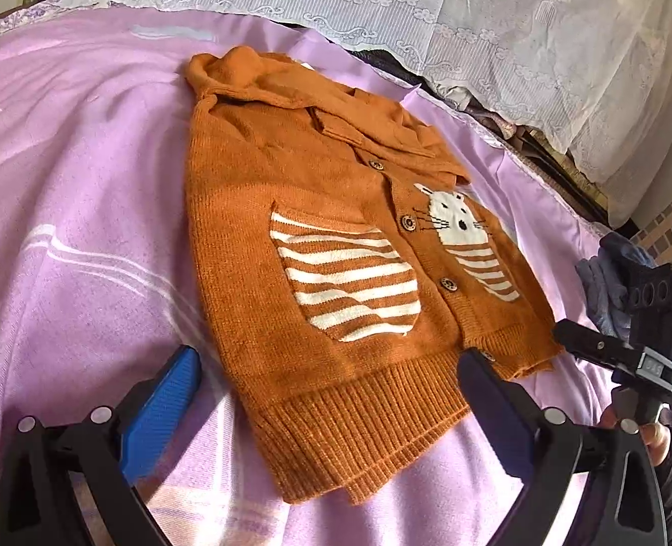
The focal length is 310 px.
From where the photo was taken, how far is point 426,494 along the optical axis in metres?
0.107

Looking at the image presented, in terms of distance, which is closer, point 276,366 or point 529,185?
point 276,366

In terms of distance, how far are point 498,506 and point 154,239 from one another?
0.715ft

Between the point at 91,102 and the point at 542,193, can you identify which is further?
the point at 542,193

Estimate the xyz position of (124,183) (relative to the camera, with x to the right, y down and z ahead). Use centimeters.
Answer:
(-11.2, -4.7, 13.2)

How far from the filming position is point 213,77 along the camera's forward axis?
231mm

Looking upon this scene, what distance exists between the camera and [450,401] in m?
0.137

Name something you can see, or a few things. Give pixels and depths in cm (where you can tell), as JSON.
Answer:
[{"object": "white lace cover", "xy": [433, 0]}, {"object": "small orange knitted cardigan", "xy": [332, 257], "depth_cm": 16.1}, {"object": "pink bedsheet", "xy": [55, 217]}]

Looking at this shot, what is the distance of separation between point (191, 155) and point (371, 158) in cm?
16.4

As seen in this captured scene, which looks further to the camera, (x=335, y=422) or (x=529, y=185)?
(x=529, y=185)

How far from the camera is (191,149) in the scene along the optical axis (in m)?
0.144

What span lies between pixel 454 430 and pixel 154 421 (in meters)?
0.134

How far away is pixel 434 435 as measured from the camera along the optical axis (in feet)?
0.399

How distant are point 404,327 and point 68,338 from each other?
15.5cm

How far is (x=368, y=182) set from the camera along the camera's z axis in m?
0.221

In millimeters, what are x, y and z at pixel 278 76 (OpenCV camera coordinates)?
(-56, -193, 257)

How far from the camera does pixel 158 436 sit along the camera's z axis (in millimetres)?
69

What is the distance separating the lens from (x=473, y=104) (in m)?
0.658
